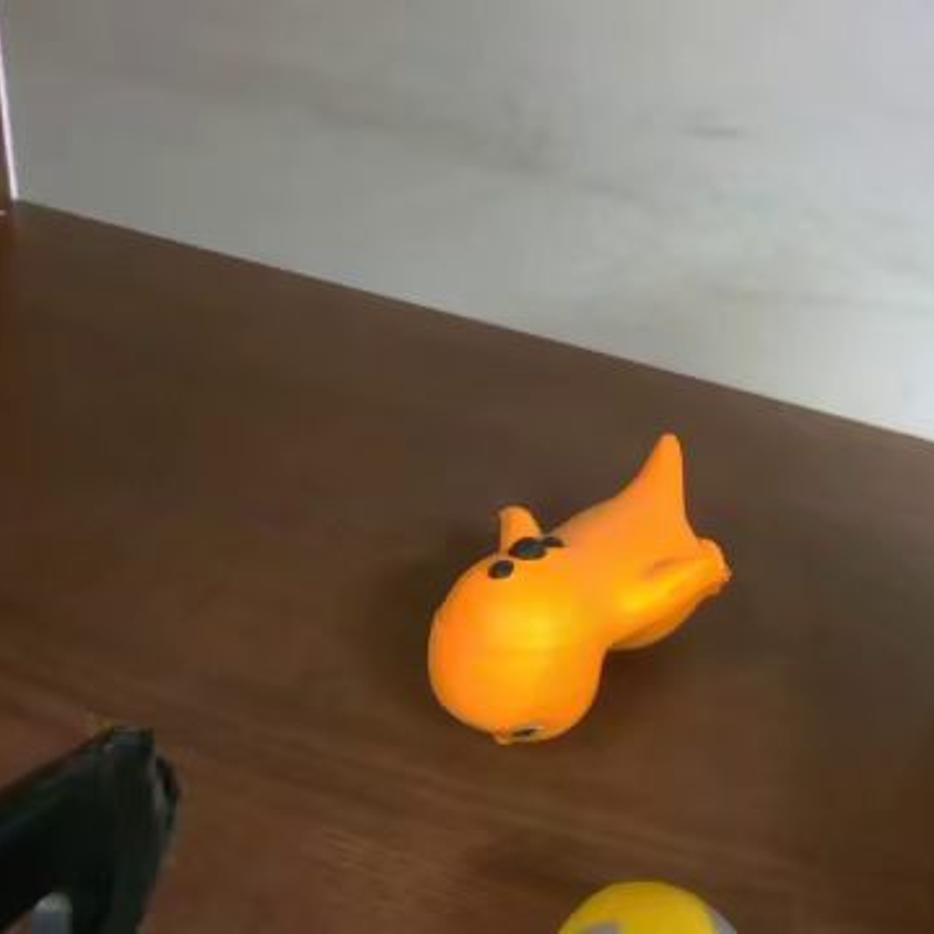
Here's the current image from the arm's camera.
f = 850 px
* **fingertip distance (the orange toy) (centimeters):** 20
